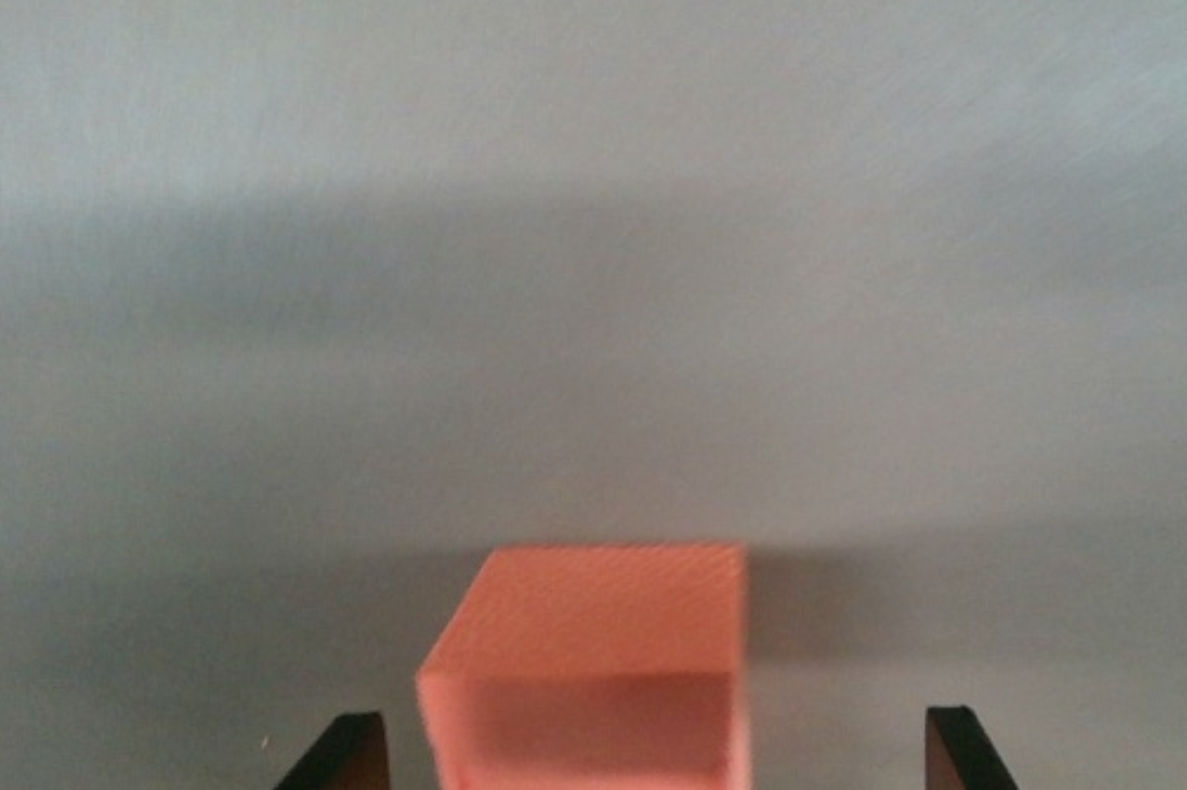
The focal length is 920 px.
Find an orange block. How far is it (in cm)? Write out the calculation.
Pixel: (584, 675)
Opposite edges: (434, 754), (745, 747)
Size in the image = sqrt((745 - 434)**2 + (754 - 747)**2) = 311 px
Physical size ~ 5.8 cm
Distance = focal length * physical size / size in the image = 920 * 5.8 / 311 = 17.2 cm
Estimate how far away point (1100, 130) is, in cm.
19.3
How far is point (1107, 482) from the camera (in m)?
0.210
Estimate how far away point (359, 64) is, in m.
0.188
